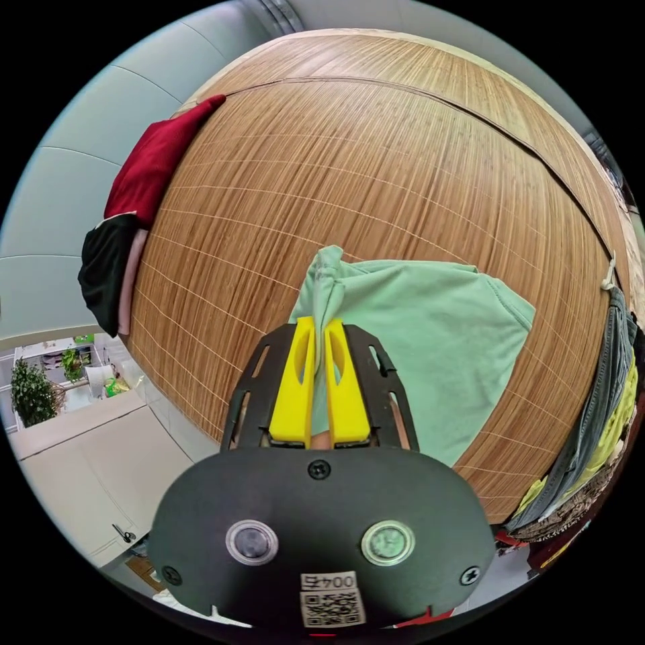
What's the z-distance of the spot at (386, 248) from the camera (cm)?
21.9 cm
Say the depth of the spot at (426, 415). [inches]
8.2 in
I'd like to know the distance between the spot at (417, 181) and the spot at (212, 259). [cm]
34.1 cm
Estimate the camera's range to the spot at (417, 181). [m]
0.198 m
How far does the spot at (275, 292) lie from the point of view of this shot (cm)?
24.9 cm
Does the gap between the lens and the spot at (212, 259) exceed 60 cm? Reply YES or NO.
NO
